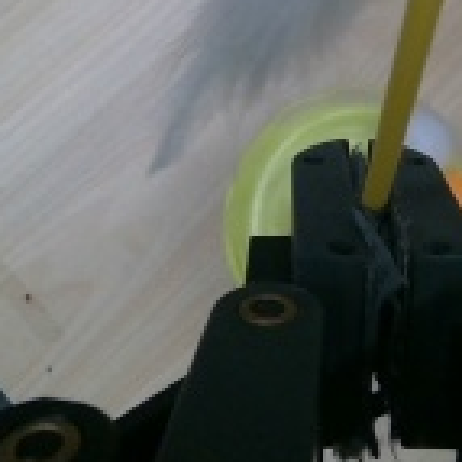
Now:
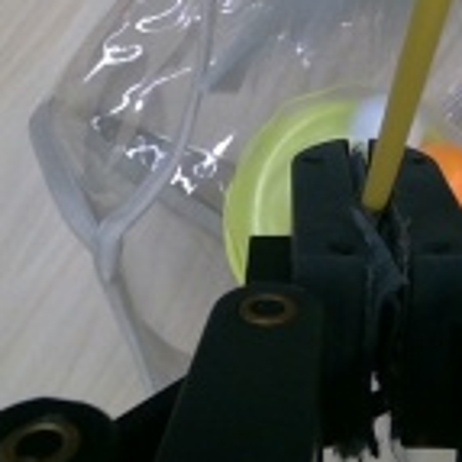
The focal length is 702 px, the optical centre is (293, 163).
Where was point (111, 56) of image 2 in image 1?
out of view
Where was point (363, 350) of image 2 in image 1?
on the gripper
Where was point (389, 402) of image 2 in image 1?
on the gripper
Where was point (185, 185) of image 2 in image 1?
out of view
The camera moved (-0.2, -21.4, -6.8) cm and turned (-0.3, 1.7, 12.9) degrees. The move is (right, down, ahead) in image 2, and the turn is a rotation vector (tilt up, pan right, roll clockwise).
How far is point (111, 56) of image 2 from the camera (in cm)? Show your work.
In image 1: out of view, so can't triangulate
Depth: about 38.5 cm
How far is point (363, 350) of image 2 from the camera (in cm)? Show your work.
In image 1: it moves with the camera, so can't triangulate
Depth: about 8.9 cm
